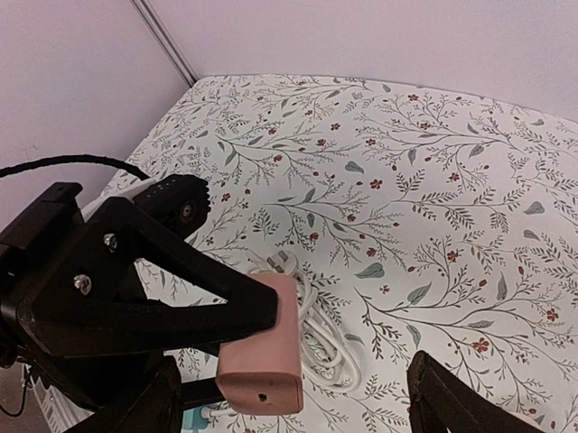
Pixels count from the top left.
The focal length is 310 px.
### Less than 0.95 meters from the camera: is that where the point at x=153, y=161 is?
Yes

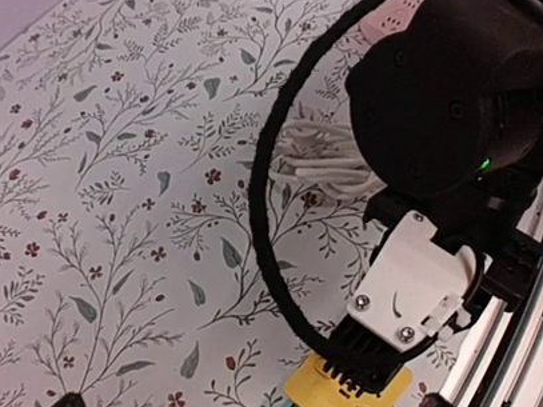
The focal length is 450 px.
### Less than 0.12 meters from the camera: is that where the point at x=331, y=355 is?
No

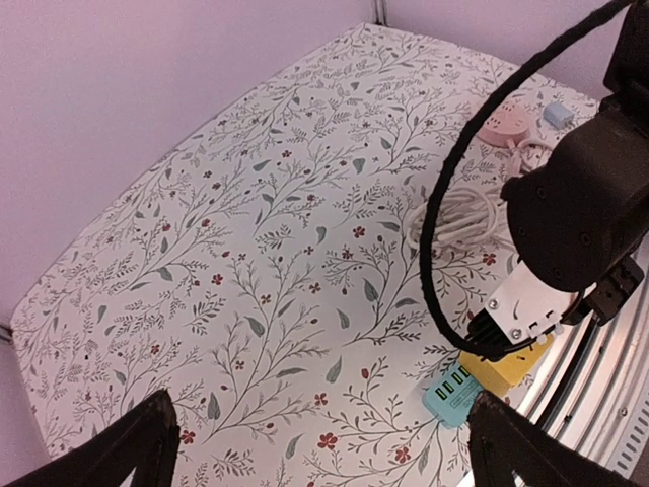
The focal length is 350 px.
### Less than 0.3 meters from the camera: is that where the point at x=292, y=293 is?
No

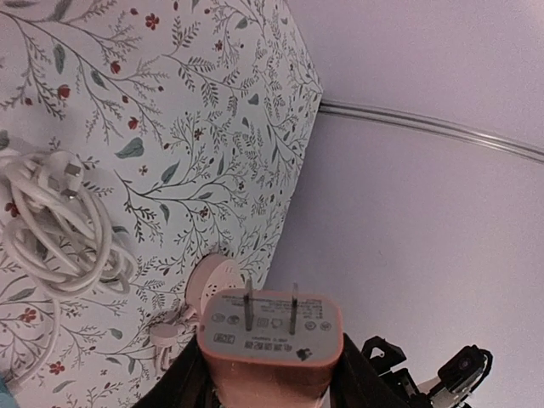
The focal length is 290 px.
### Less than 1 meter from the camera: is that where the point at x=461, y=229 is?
Yes

